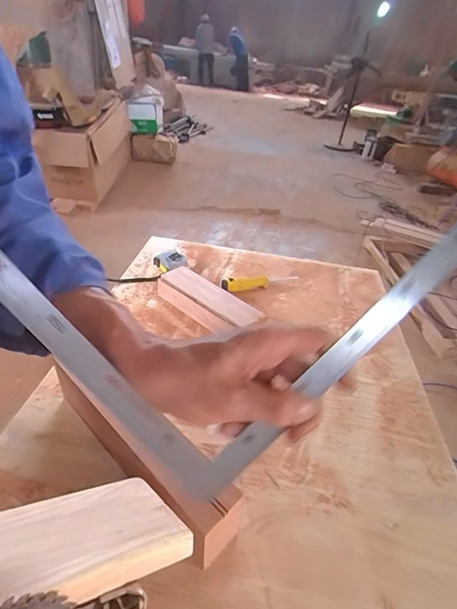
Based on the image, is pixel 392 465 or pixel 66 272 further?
pixel 392 465

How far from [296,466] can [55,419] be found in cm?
35.1

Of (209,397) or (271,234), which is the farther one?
(271,234)

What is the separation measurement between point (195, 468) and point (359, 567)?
11.65 inches

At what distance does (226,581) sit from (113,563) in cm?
18.1

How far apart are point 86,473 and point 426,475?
45.7cm

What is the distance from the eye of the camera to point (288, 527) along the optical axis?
1.374ft

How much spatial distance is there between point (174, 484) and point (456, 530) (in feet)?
1.15

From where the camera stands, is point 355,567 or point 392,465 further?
point 392,465

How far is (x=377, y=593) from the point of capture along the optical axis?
0.37 m

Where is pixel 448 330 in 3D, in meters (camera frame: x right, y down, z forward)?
(1.122, 0.134, 1.804)

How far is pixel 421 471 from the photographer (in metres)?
0.49

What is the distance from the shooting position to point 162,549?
27.2 cm

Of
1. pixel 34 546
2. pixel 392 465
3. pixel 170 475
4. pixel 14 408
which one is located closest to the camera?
pixel 34 546

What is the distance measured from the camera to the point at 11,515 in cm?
29.9

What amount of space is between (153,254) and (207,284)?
246 millimetres

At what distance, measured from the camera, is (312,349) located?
241 mm

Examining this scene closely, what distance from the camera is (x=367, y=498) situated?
1.487 feet

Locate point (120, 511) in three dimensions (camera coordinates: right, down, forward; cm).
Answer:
(-9.5, 18.2, 31.1)

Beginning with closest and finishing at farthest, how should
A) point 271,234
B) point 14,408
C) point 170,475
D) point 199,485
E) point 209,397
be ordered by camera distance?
point 209,397, point 199,485, point 170,475, point 14,408, point 271,234

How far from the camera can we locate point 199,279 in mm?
761

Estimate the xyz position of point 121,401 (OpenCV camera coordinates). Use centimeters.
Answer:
(-6.7, 6.1, 22.1)

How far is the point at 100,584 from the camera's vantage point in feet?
0.79
